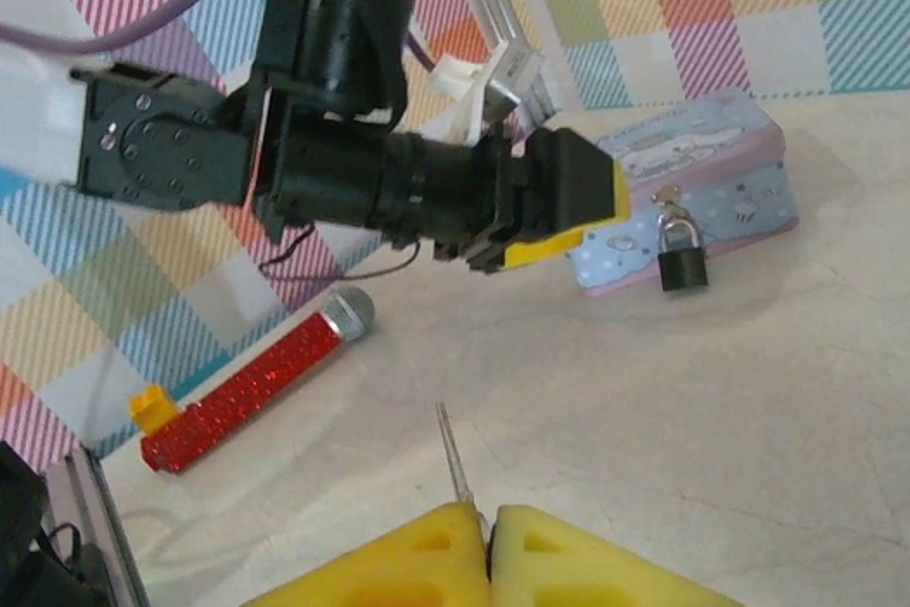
1. What is the real-world size of the padlock at (682, 267) at its longest? Give it in metres. Reply in plain English.
I'd put the padlock at (682, 267) at 0.053m.
2. What width must the gripper clear to close on the padlock at (682, 267)? Give it in metres. Reply in plain English.
I'd put it at 0.032m.
3. Set the gripper width for the silver cap at (352, 312): how wide is it? Give it in metres. Reply in plain English.
I'd put it at 0.044m.
4. How far off is the silver cap at (352, 312) from whoever took this picture? Give it in metres. Reply in plain English.
Its depth is about 0.621m.
